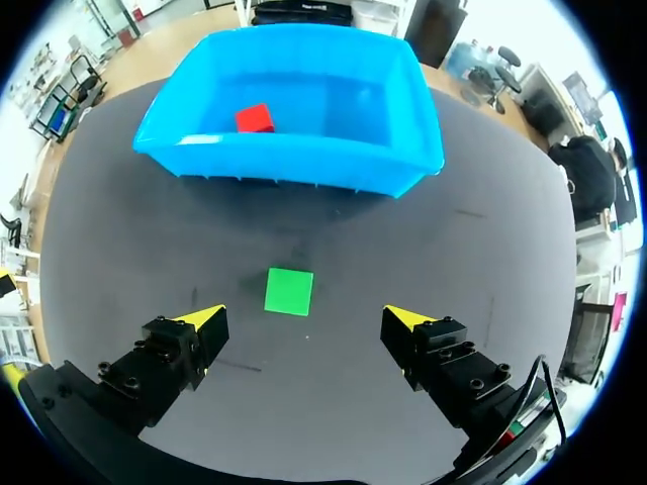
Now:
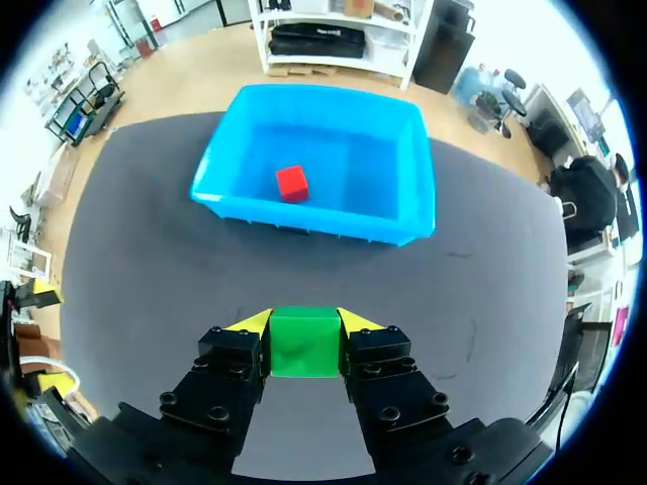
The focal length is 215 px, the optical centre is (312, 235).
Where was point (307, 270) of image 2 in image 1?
[277, 231]
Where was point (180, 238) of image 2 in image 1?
[136, 207]
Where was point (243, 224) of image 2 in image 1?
[202, 182]
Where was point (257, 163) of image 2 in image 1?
[220, 113]
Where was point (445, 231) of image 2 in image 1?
[450, 188]
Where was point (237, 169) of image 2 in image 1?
[196, 121]
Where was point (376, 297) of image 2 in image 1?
[369, 264]
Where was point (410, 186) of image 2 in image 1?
[405, 122]
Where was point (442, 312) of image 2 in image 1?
[453, 284]
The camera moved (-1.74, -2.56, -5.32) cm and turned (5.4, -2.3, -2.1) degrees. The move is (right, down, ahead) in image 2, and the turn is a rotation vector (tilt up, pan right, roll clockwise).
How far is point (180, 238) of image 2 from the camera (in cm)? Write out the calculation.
In image 1: (136, 207)
Lens distortion: too large to triangulate
Depth: about 24.2 cm
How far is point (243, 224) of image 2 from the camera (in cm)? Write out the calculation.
In image 1: (202, 182)
Lens distortion: too large to triangulate
Depth: about 24.8 cm
